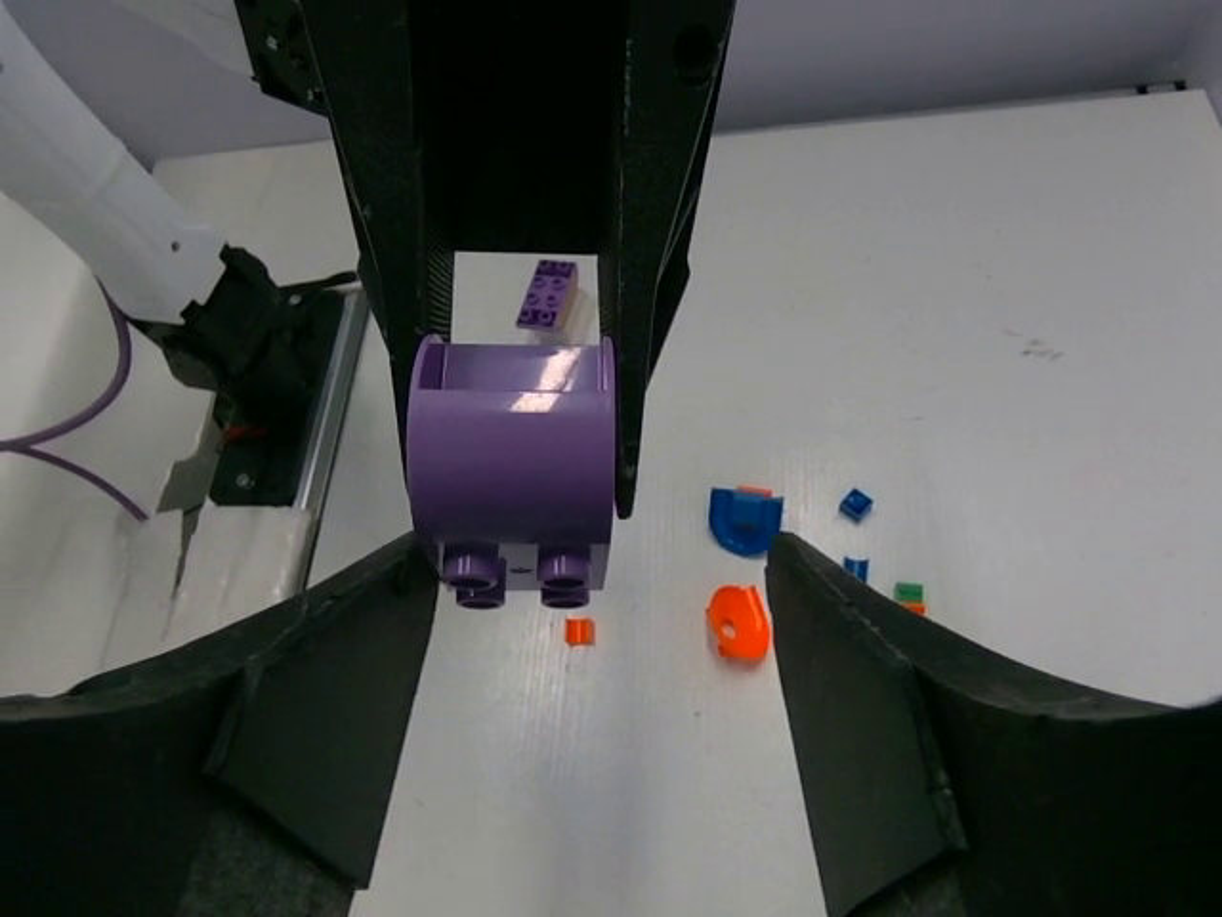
How broad is the purple lego brick at (510, 425)?
3.2 centimeters.
Checking: how far is the purple lego brick at (510, 425) from my camera right now?
11.7 centimeters.
